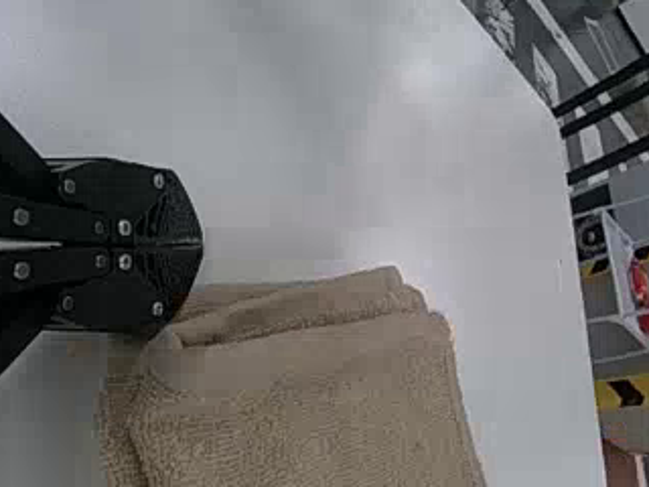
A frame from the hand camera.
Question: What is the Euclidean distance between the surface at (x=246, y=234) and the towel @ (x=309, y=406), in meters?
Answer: 0.096m

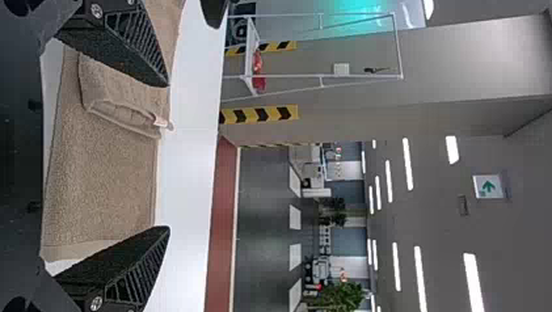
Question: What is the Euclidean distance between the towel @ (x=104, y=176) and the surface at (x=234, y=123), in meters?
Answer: 2.162m

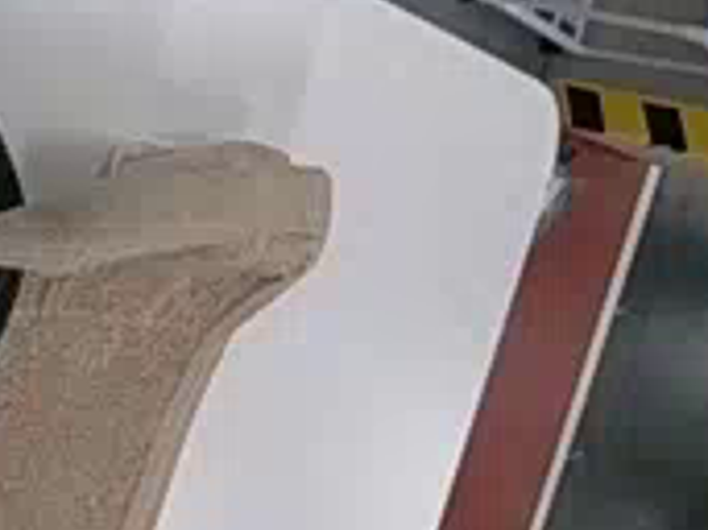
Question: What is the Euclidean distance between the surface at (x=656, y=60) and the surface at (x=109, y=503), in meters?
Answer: 1.830m

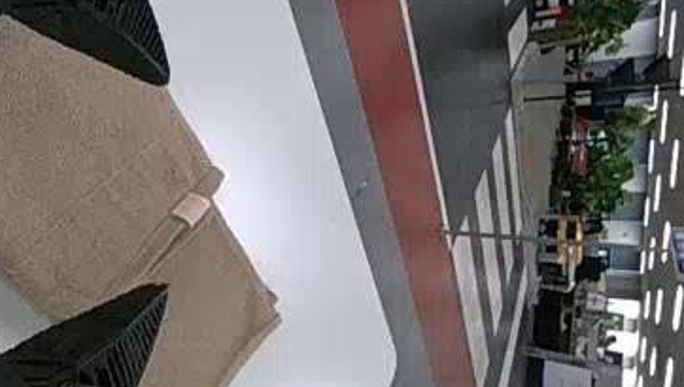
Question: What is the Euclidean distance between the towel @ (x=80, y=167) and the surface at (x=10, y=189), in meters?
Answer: 0.045m

